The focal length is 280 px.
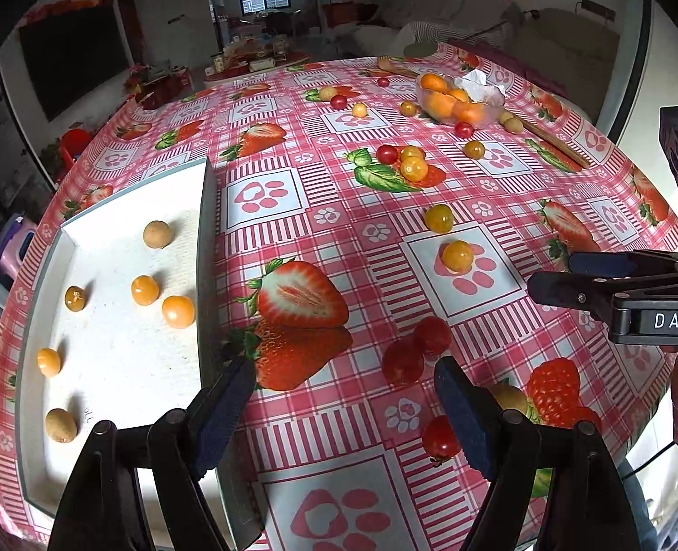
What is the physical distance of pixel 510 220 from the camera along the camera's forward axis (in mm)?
202

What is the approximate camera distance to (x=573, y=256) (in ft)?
0.537

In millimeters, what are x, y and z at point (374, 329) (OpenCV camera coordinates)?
(21, 31, 158)

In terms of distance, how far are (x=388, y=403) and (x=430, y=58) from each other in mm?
783

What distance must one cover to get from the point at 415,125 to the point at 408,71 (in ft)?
0.922

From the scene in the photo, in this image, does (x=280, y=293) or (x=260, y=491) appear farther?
(x=280, y=293)

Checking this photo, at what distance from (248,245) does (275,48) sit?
1964 millimetres

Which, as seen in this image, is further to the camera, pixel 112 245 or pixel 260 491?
pixel 112 245

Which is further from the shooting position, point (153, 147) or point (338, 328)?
point (153, 147)

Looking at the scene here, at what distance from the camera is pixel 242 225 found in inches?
8.31

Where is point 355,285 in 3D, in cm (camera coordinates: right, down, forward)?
(1.1, 0.6, 17.5)

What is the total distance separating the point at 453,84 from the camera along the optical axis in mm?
322

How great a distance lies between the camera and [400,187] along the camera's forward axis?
22.8cm

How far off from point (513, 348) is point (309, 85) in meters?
0.503

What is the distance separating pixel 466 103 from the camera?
25.5 centimetres

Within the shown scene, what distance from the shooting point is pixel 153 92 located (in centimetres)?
206.9

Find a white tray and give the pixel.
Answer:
(114, 374)

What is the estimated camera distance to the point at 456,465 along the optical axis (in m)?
0.109
